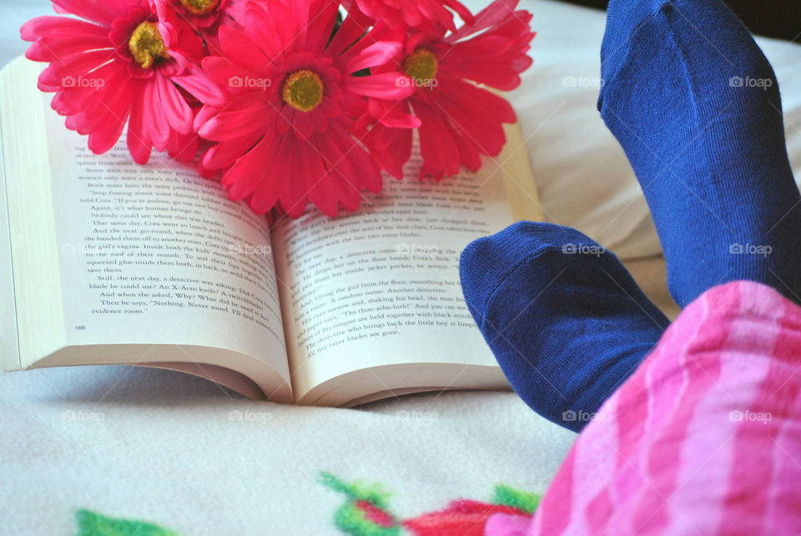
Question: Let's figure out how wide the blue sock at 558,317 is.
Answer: 8.5 cm.

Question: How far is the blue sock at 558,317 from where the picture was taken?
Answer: 70.4 cm.

